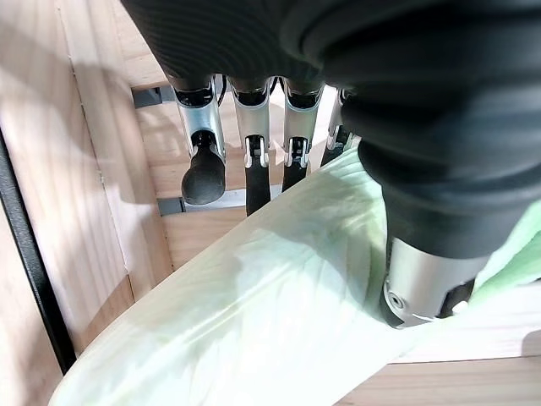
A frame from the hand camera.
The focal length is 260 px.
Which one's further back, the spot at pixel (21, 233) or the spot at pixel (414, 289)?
The spot at pixel (21, 233).
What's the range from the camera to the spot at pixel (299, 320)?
116mm.
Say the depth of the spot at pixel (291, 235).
127mm.
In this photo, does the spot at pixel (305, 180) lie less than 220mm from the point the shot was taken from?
Yes.
